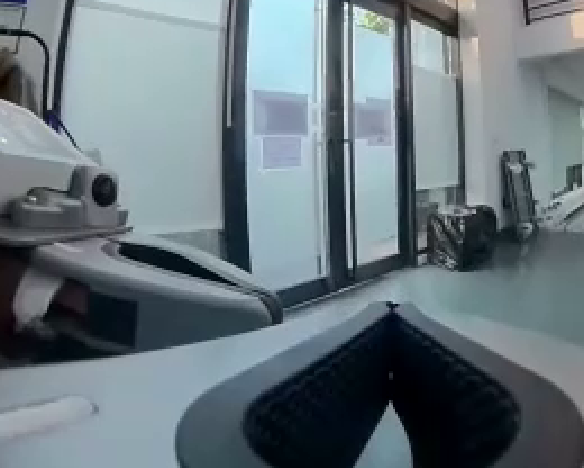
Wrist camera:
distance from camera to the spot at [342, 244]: 106.5 inches.
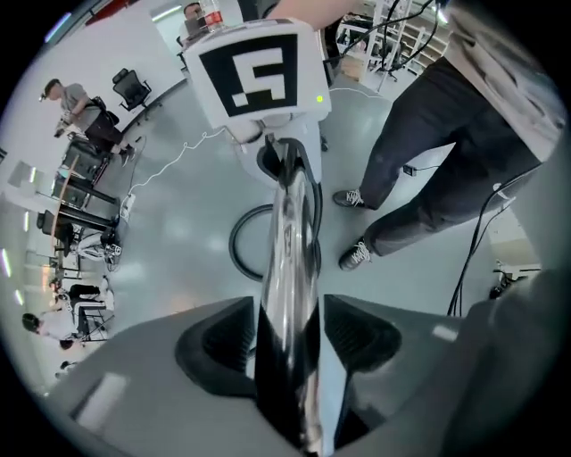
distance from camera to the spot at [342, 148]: 33.2 inches.
